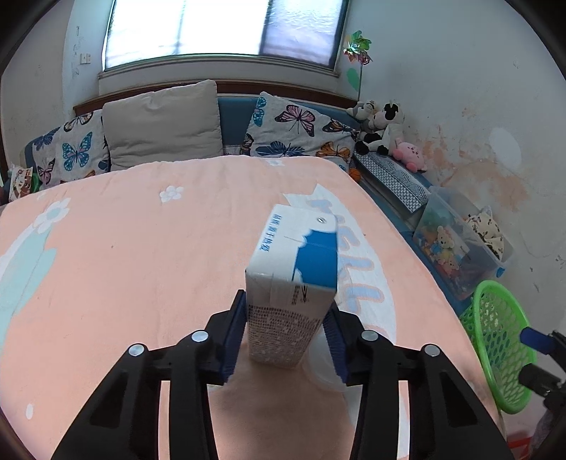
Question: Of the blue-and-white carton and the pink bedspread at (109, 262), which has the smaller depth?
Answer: Looks like the blue-and-white carton.

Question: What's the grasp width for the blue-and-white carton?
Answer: I'd estimate 39 millimetres.

